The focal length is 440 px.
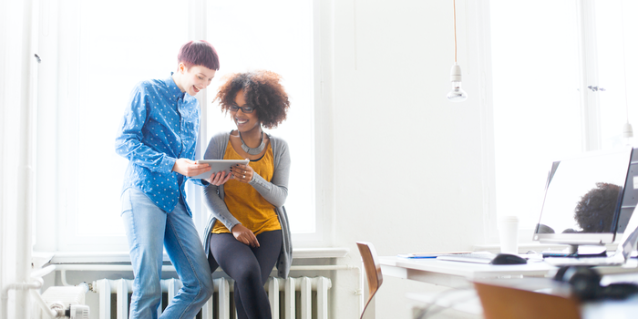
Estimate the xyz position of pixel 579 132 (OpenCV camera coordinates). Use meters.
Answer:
(1.73, -0.18, 2.96)

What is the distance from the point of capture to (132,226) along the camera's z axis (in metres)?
1.99

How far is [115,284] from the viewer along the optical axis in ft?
7.33

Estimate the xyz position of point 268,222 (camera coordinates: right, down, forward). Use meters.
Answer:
(-0.26, 0.32, 2.24)

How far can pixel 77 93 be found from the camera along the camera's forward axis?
242 cm

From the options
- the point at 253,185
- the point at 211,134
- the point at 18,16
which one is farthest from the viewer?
the point at 211,134

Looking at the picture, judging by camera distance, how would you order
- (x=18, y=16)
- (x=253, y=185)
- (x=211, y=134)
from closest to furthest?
(x=18, y=16) → (x=253, y=185) → (x=211, y=134)

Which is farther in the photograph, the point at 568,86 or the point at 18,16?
the point at 568,86

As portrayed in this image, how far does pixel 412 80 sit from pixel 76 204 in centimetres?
203

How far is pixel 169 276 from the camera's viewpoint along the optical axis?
236 centimetres

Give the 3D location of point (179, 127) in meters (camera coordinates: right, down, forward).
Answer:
(-0.68, -0.16, 2.17)

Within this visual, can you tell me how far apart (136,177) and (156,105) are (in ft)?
1.13

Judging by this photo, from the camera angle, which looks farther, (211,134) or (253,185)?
(211,134)

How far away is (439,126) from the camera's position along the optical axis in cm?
271

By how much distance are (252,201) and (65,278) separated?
1.04m

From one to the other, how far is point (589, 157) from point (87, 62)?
2.47 m

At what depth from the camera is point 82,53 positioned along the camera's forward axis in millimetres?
2469

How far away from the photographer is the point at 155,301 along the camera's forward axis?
75.8 inches

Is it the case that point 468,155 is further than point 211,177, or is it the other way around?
point 468,155

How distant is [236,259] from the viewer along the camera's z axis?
1.97 meters

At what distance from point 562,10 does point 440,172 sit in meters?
1.48

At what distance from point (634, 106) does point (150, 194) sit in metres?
3.08

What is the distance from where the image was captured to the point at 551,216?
156 centimetres
